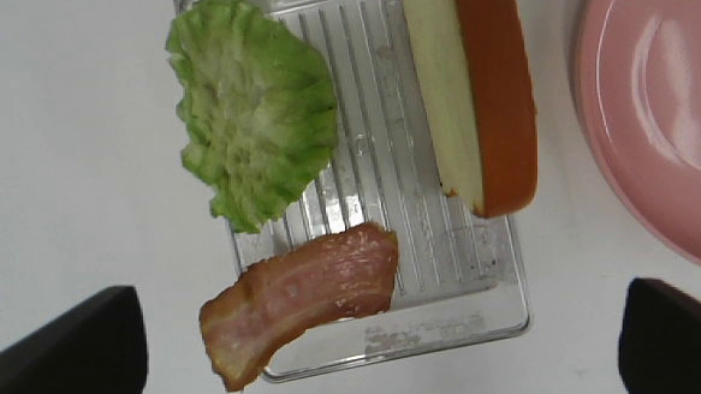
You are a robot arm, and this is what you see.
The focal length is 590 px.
On a centred gripper, which side is a bumper pad against the pink plate at (671, 69) least needed, left or right?
=> Left
Suppose the pink plate at (671, 69) gets flicked horizontally so it leaves the picture as soon as possible. Does it go right or left?
=> Right
